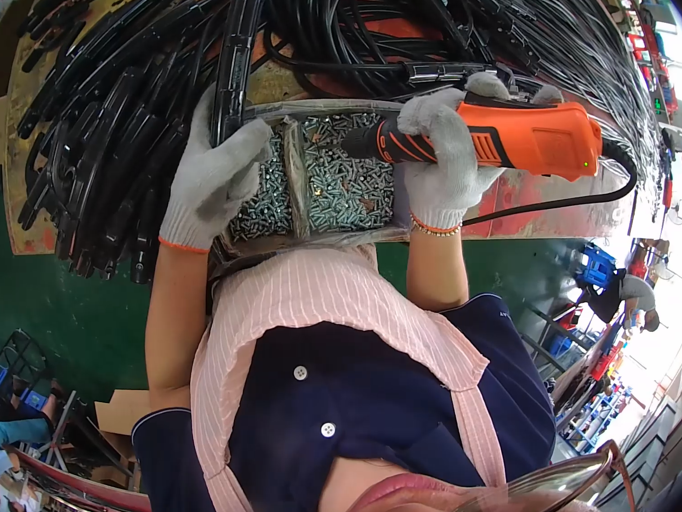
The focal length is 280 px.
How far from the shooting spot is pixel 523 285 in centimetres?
179.6

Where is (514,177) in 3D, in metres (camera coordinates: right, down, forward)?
(0.353, -0.154, 0.464)

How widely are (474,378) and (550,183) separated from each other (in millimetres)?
581

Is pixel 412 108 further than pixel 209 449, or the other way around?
pixel 412 108

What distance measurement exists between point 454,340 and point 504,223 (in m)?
0.384

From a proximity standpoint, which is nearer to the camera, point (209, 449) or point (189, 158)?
point (209, 449)

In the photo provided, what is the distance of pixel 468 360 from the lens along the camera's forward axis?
203 millimetres

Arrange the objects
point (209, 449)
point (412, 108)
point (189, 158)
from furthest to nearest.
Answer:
point (189, 158) > point (412, 108) > point (209, 449)

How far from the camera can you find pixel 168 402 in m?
0.235

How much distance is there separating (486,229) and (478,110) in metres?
0.392

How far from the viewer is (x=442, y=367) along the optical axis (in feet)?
0.625

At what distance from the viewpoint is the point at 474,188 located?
0.622ft

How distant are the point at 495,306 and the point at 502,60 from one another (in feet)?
1.495

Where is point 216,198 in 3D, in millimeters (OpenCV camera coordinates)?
(-107, -49, 219)

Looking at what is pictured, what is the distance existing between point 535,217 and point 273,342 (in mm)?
632

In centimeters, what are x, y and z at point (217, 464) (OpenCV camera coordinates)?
(-8.0, 14.1, 13.2)

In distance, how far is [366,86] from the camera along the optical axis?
29.1cm

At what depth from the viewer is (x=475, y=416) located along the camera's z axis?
0.521ft

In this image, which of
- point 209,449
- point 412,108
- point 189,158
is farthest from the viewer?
point 189,158

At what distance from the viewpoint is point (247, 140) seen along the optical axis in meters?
0.200

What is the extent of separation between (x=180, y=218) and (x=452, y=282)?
29.5cm

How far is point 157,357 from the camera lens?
23.7 centimetres
